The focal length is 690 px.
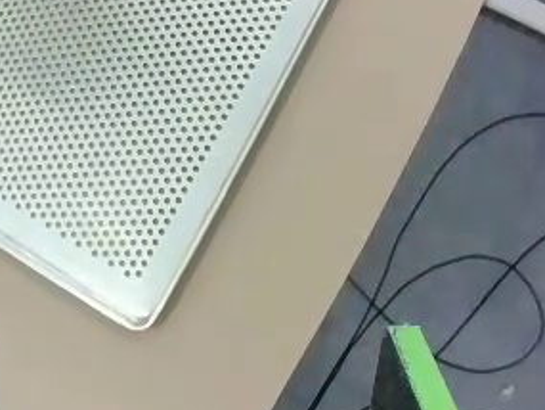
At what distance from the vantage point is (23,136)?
0.49 metres

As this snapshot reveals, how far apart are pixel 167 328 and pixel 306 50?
213mm

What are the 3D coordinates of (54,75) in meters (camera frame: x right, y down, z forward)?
(-0.161, -0.095, 0.491)

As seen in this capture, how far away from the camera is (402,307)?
1.31 meters

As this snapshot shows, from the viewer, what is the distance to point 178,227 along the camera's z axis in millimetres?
467

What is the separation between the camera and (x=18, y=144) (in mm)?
488

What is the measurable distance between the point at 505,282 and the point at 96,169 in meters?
1.01

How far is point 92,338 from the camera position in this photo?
1.532 feet

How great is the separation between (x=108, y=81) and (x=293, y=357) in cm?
23.4

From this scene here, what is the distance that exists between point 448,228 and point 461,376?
28.4 cm

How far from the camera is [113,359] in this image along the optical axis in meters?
0.46

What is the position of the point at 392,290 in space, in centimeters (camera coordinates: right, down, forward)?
(23.2, 16.4, 131.4)

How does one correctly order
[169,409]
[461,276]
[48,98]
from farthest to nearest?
[461,276]
[48,98]
[169,409]

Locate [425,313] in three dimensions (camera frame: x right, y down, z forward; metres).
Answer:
(0.294, 0.208, 1.301)

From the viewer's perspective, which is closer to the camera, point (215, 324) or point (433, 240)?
point (215, 324)

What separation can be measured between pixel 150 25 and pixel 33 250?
0.18m

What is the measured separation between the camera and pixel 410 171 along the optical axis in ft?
4.38

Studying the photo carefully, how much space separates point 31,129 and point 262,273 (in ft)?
0.66

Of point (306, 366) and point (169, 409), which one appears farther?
point (306, 366)

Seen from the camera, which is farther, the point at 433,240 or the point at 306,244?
the point at 433,240

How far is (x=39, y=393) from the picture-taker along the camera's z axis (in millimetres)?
466

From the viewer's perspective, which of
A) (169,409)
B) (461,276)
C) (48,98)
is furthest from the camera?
(461,276)

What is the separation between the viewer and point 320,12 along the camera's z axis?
0.46 m
